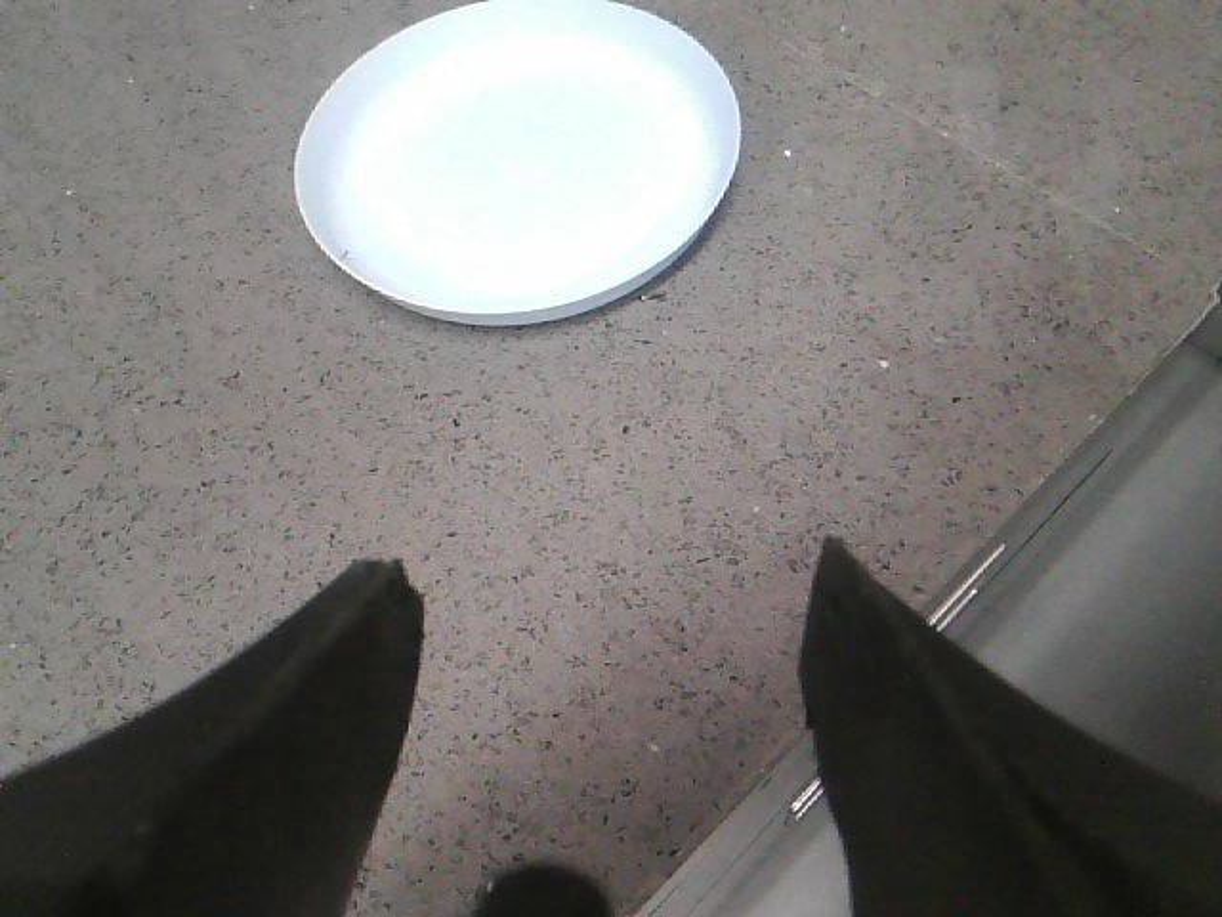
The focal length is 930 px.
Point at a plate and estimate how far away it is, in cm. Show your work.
Location: (520, 157)
Opposite edges: (296, 162), (736, 162)
Apparent span = 736 - 296 = 440 px
True span ~ 18.1 cm
Distance = focal length * true span / apparent span = 930 * 18.1 / 440 = 38.3 cm
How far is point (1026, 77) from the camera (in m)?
0.406
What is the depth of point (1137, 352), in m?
0.330
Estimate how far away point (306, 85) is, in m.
0.447
